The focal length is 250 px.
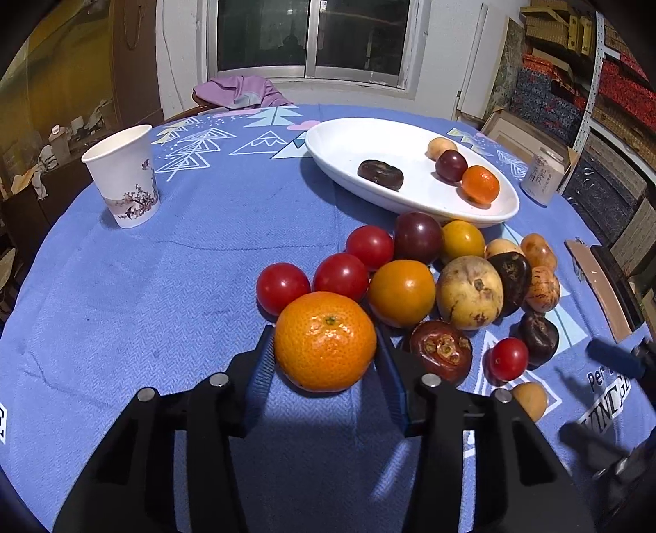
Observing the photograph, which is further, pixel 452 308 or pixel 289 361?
pixel 452 308

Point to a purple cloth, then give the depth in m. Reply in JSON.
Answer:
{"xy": [242, 92], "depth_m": 0.790}

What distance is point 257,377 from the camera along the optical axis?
86mm

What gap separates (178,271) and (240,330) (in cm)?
6.9

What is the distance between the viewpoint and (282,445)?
0.314ft

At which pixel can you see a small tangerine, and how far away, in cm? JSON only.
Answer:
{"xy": [481, 185], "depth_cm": 21.5}

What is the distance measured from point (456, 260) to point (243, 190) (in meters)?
0.199

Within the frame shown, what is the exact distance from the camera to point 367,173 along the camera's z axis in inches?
8.28

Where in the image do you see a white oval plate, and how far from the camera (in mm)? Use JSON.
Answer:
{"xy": [336, 140], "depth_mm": 290}

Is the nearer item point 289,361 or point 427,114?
point 289,361

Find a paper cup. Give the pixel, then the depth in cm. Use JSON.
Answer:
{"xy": [123, 176], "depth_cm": 15.0}

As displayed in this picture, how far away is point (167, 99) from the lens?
902 millimetres

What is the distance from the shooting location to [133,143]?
139 mm

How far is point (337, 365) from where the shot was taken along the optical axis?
0.314 ft

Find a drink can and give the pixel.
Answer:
(543, 174)

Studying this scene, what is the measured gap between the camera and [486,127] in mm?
1128

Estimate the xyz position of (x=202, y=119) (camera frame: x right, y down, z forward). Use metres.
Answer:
(-0.245, -0.304, 0.401)

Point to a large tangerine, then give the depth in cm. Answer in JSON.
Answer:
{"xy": [325, 341], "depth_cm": 9.6}

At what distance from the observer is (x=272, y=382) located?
117mm

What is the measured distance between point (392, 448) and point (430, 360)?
48mm

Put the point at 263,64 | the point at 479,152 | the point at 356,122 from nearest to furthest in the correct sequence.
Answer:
the point at 356,122
the point at 479,152
the point at 263,64

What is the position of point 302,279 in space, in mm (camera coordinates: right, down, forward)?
(-12, 5, 135)

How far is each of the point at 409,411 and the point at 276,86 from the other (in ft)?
4.651
